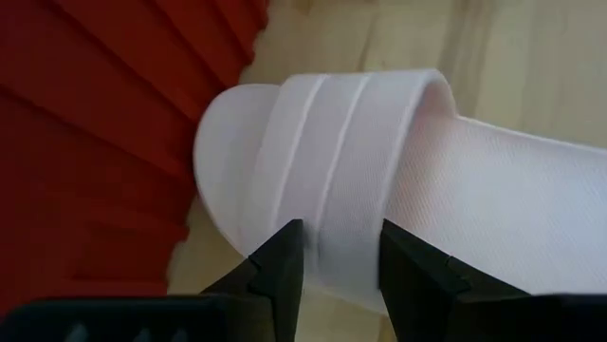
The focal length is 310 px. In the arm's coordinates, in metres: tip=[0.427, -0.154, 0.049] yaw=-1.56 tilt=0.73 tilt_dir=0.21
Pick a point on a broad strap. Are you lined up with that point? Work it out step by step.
Broad strap: at (322, 142)
Going straight down, the gripper lands at: (334, 227)
Offset right in the image ≈ -0.002 m
Offset up in the image ≈ 0.029 m
Image right, in the arm's axes = (cos(yaw), sin(yaw)) = (cos(-1.56), sin(-1.56)) = (0.011, -1.000)
Image up, in the arm's axes = (-sin(yaw), cos(yaw)) = (1.000, 0.011)
Move = offset right × image right + offset up × image up = -0.002 × (0.011, -1.000) + 0.029 × (1.000, 0.011) = (0.029, 0.002) m
New position = tip + move = (0.427, -0.154) + (0.029, 0.002) = (0.456, -0.152) m
Length of the move = √(0.029² + 0.002²) = 0.029 m
Lined up (within 0.02 m)? 0.029 ≥ 0.02, so no
